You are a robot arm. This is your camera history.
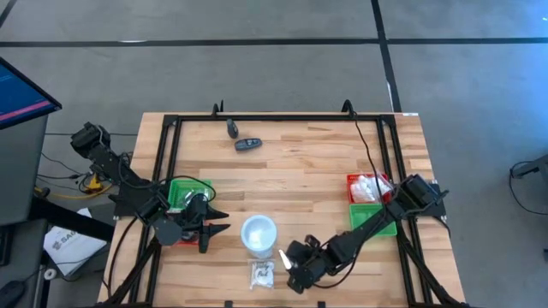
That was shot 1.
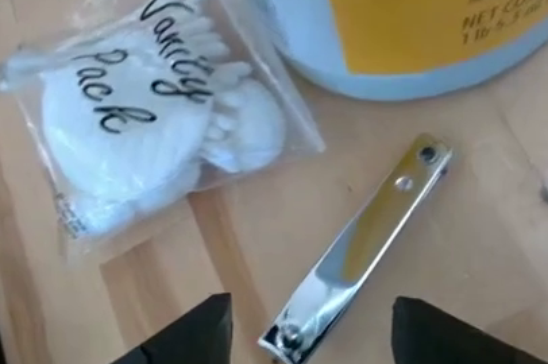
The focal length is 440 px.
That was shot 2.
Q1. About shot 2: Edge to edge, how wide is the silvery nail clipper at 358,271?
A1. 14 mm

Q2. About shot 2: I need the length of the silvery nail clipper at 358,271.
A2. 81 mm

